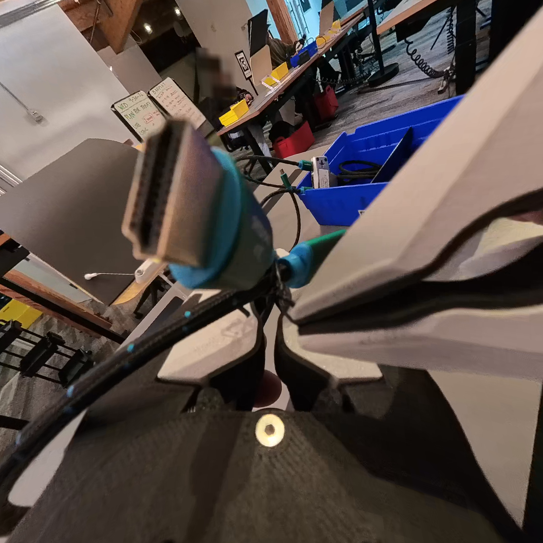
(1) Calculate the distance from point [266, 162] to point [420, 53]. Give it in feet.
Solution: 8.3
(2) Calculate the distance from point [10, 105] to point [39, 8]. Give it in feet.
Solution: 4.4
(3) Calculate the distance from point [220, 288] to point [286, 306]. Give it in feet.
Solution: 0.1
(4) Is it more than 6 ft from the camera to point [420, 53]?
Solution: yes
(5) Looking at this photo, is point [266, 162] farther from the camera than point [263, 246]?
Solution: yes
(6) Need depth of point [39, 8] from the camera. Give it in feet.
Solution: 9.9
(7) Is point [286, 306] more remote from the camera than point [10, 105]?
Solution: no
(8) What's the z-distance of point [220, 288] from the camera? Give it in feet.
Solution: 0.2
